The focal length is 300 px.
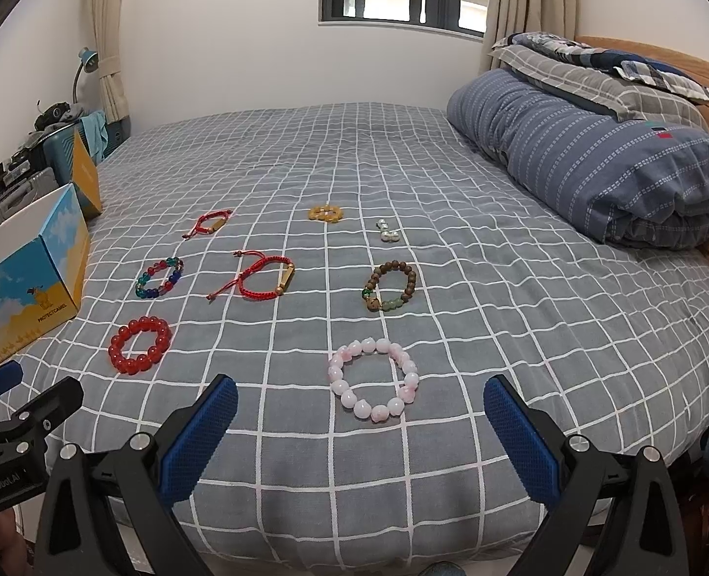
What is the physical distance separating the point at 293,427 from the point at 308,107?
1236mm

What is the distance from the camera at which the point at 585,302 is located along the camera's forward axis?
275 millimetres

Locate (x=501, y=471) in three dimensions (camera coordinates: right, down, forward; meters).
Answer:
(0.097, 0.122, 0.156)

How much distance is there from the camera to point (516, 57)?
61.5 centimetres

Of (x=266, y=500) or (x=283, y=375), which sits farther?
(x=283, y=375)

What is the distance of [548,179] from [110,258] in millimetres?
737

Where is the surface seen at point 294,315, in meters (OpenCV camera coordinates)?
(-0.054, 0.025, 0.271)

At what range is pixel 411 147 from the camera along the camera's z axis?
2.601ft

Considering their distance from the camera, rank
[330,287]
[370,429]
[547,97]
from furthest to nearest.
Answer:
[547,97]
[330,287]
[370,429]

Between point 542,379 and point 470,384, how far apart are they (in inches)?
2.70

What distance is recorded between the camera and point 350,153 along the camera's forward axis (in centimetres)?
72.5

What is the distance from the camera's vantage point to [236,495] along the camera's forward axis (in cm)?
14.7

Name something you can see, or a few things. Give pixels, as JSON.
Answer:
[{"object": "pink bead bracelet", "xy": [374, 379]}, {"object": "brown bead bracelet", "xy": [389, 287]}]

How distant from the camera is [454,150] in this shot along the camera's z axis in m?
0.808

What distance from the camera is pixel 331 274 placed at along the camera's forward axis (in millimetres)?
316

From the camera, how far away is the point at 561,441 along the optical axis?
0.206 feet

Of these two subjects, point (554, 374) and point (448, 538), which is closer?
point (448, 538)

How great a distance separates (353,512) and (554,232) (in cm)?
44.4
